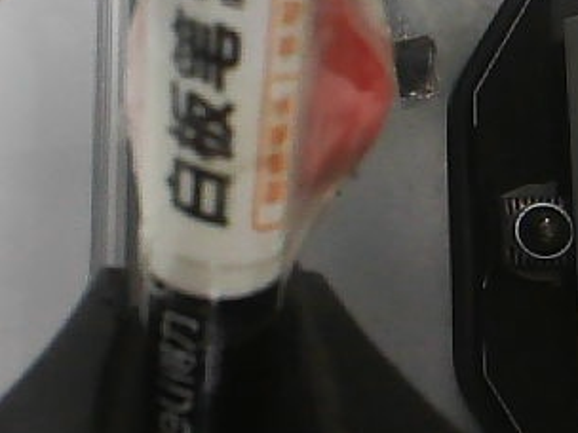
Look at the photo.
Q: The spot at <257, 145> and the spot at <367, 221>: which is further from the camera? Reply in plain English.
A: Of the two, the spot at <257, 145> and the spot at <367, 221>, the farther is the spot at <367, 221>.
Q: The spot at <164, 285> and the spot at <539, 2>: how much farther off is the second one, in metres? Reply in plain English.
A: The depth of the spot at <539, 2> minus the depth of the spot at <164, 285> comes out to 0.810 metres.
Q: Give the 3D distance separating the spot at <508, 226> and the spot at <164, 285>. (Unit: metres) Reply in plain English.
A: Straight-line distance, the spot at <508, 226> to the spot at <164, 285>: 0.802 metres.
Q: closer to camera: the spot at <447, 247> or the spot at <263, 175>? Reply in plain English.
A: Weighing the spot at <447, 247> against the spot at <263, 175> for camera distance, the nearer is the spot at <263, 175>.
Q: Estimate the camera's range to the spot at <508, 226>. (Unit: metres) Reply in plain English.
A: The range from the camera to the spot at <508, 226> is 0.873 metres.
